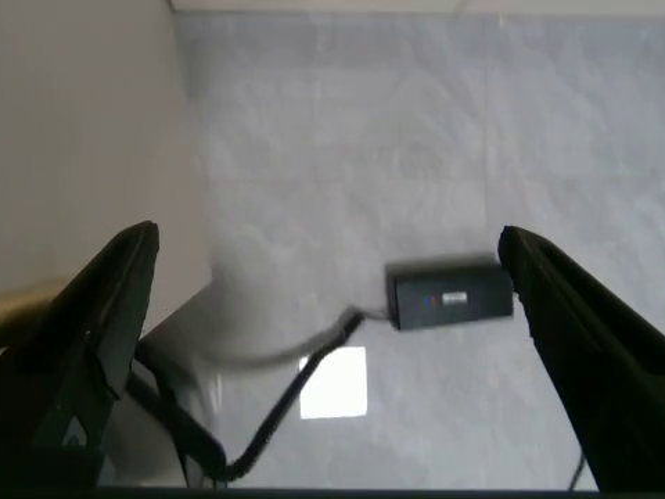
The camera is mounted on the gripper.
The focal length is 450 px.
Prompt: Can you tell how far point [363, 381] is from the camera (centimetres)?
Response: around 81.8 cm

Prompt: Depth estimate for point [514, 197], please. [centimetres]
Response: around 84.7 cm

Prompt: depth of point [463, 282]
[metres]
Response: around 0.800 m

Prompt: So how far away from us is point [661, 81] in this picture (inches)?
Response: around 33.7 in

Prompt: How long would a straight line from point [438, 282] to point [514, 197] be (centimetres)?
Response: around 21.7 cm

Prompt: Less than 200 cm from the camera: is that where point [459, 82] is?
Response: yes

